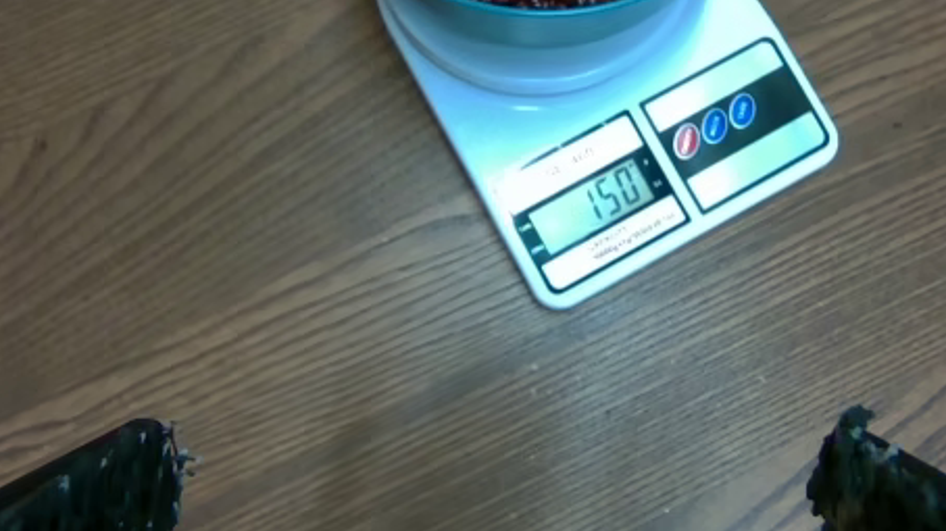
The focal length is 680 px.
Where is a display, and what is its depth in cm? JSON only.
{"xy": [613, 194], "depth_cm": 29.2}
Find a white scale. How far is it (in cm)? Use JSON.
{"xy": [632, 134], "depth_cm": 29.5}
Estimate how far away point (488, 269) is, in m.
0.304
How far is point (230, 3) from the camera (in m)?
0.337
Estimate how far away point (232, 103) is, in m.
0.326
